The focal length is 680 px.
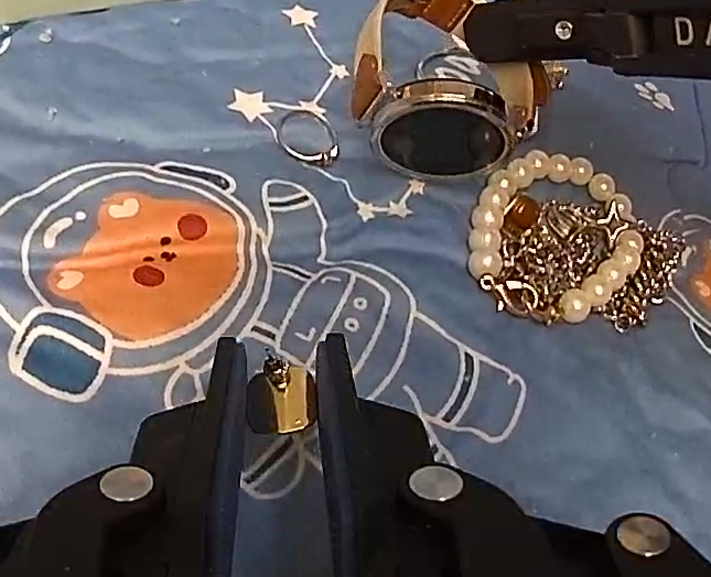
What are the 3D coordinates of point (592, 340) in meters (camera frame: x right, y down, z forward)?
(0.068, 0.016, 0.185)

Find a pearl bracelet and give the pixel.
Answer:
(551, 231)

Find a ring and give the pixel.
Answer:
(308, 141)

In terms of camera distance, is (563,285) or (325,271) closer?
(325,271)

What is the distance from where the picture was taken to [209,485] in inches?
3.07

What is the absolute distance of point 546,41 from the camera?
159 mm

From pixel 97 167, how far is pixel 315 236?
2.42 inches

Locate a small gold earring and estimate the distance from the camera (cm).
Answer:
[277, 400], 13.7 cm

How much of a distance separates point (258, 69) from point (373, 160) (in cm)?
5.1

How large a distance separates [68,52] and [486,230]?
14.4 centimetres

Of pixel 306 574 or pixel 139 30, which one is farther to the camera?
pixel 139 30

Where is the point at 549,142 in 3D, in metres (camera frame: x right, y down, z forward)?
(0.073, -0.052, 0.240)

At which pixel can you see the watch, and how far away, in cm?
(437,122), 17.9 cm

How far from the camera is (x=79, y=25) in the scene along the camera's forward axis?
203mm

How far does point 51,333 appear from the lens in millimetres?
136

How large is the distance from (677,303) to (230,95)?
6.34 inches

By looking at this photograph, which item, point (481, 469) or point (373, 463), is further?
point (481, 469)

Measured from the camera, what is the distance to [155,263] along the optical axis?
15.6 centimetres

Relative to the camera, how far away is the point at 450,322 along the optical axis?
0.17 m

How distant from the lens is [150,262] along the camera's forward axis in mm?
156

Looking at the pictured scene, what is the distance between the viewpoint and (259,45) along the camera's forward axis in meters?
0.22
